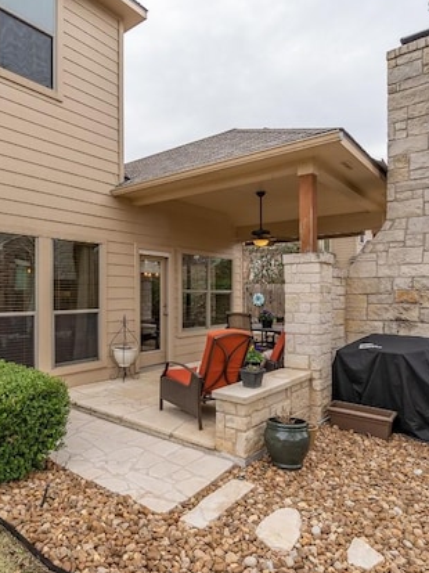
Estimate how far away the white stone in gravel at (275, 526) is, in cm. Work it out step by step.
Endpoints: (255, 529), (301, 529)
Physical size ≈ 30.5 cm
Size in the image = 301 − 255 = 46 px
Focal length ≈ 390 px
Distance from the camera = focal length × physical size / size in the image = 390 × 30.5 / 46 = 258.6 cm
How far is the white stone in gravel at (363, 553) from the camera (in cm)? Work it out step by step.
Endpoints: (352, 540), (378, 564)
Physical size ≈ 21.8 cm
Size in the image = √((378 − 352)² + (564 − 540)²) = 35 px
Distance from the camera = focal length × physical size / size in the image = 390 × 21.8 / 35 = 242.9 cm
